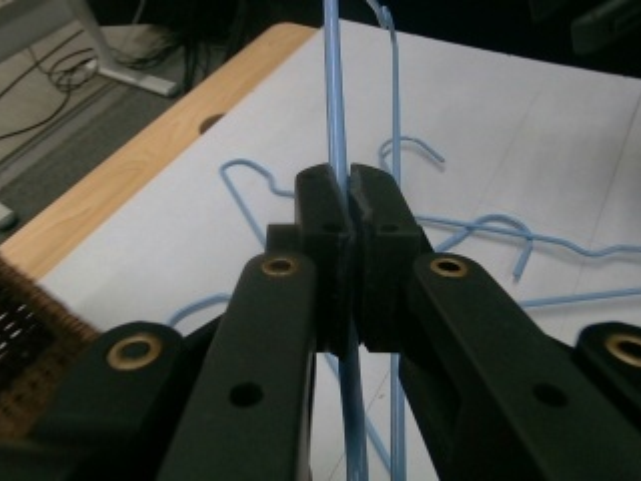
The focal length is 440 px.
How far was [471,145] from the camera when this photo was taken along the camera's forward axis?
1.425 ft

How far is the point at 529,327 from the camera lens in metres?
0.07

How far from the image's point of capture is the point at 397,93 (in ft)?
1.58

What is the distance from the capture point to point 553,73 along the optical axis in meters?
0.50

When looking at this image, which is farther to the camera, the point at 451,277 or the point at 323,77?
the point at 323,77

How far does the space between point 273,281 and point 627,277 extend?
1.141 feet

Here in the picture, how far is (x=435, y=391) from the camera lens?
77mm

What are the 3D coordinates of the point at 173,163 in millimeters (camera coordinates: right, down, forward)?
(-155, -81, 451)

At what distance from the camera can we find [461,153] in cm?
42.9

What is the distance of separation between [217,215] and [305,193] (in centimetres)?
31.0

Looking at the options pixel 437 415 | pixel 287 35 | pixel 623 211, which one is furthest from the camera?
pixel 287 35

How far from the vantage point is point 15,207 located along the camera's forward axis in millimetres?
1361

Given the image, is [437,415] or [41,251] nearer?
[437,415]

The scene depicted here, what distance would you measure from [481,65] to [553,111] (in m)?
0.11

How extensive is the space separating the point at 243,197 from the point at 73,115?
160.6cm

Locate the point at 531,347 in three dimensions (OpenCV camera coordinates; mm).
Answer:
(30, 15, 62)

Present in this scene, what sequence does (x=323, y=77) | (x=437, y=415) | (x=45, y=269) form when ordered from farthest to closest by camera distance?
1. (x=323, y=77)
2. (x=45, y=269)
3. (x=437, y=415)

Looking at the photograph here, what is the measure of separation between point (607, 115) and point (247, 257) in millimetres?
391

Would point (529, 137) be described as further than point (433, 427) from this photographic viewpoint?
Yes

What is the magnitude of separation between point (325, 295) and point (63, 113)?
6.446ft

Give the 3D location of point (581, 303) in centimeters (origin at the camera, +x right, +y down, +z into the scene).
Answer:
(19.0, 4.6, 31.8)

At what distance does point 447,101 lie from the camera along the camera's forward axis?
1.584 feet

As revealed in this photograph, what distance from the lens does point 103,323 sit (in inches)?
13.19
